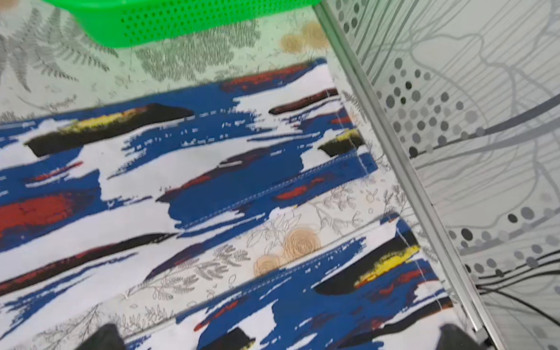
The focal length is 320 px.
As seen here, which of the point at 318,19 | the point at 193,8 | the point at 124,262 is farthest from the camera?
the point at 318,19

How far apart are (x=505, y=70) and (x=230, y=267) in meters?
0.319

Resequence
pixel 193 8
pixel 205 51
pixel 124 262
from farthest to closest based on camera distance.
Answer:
pixel 205 51 > pixel 193 8 > pixel 124 262

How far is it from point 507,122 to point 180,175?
33.2 cm

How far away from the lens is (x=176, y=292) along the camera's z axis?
29.4 centimetres

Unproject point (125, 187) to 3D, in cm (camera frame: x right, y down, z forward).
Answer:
(-14.8, 1.0, 30.9)

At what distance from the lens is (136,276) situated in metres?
0.289

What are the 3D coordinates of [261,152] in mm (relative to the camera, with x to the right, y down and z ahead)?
(-21, -24, 355)

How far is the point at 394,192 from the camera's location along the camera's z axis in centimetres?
37.8

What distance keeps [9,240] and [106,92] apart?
15.4cm

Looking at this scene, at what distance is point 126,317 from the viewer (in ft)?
0.914

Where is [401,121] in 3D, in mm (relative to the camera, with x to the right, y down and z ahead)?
(171, -72, 456)

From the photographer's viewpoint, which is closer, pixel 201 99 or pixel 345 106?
pixel 201 99

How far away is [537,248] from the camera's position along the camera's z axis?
0.331m

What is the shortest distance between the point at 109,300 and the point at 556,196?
0.409 metres

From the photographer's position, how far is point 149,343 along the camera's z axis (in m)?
0.273

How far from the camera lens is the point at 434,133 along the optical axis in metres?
0.408

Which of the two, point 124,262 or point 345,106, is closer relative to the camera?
point 124,262

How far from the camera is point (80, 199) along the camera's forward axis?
0.297 m

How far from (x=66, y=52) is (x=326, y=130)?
298 millimetres

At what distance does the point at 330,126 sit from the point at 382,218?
0.375 feet

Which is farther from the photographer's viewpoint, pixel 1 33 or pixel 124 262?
pixel 1 33

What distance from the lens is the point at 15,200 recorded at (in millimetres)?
285
